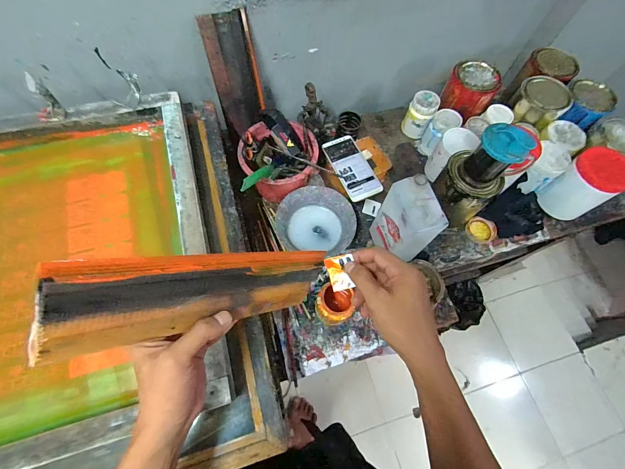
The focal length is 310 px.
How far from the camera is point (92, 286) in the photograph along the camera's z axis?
220 millimetres

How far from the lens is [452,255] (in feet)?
2.217

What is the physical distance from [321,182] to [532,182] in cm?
45.8

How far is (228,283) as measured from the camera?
0.309 meters

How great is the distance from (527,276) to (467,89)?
3.779ft

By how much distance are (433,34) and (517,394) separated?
1.381 m

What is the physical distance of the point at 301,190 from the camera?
2.132ft

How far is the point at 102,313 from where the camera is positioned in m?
0.237

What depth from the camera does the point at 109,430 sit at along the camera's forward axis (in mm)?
373

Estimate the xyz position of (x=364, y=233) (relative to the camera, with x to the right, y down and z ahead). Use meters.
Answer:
(0.114, -0.002, 0.686)

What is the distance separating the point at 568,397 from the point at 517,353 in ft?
0.775

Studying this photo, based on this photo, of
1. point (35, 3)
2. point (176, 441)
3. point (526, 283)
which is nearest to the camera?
point (176, 441)

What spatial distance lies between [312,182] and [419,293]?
1.456ft

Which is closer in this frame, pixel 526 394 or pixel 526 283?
pixel 526 394

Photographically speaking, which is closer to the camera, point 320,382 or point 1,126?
point 1,126

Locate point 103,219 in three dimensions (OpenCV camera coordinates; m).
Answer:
(-0.336, -0.025, 0.505)

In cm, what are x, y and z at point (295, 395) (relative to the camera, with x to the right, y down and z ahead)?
(-6.5, 62.6, 124.7)

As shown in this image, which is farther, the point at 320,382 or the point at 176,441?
the point at 320,382

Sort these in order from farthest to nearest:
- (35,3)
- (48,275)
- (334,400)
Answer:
(334,400) → (35,3) → (48,275)

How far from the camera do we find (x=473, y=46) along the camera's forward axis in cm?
83.3

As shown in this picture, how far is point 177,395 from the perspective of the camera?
28.4 centimetres

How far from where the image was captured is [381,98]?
0.921 metres

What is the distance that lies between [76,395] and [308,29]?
28.96 inches
